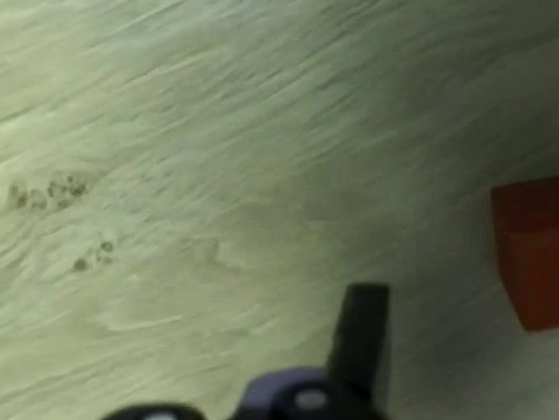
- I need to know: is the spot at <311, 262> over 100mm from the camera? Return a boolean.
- true
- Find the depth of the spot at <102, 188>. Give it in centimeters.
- 30.5cm
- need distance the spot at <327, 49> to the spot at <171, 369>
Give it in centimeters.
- 13.2cm
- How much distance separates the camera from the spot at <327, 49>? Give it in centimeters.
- 28.7cm
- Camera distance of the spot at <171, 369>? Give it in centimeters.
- 33.0cm
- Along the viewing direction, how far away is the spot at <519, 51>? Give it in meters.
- 0.284m
